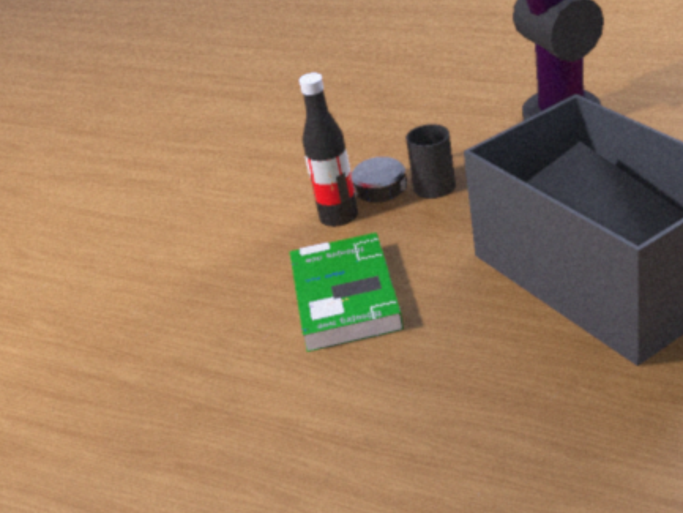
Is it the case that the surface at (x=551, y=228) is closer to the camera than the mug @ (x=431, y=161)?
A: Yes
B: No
A
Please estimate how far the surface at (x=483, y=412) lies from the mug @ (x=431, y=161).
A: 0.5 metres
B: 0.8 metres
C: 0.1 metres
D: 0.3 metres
A
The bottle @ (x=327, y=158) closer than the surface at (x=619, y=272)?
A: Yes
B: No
B
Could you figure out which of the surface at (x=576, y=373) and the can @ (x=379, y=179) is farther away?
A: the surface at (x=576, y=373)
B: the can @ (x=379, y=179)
B
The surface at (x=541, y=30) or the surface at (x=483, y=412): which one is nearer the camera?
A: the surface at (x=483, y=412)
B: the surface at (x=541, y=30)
A
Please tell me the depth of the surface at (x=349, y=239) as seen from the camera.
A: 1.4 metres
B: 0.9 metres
A
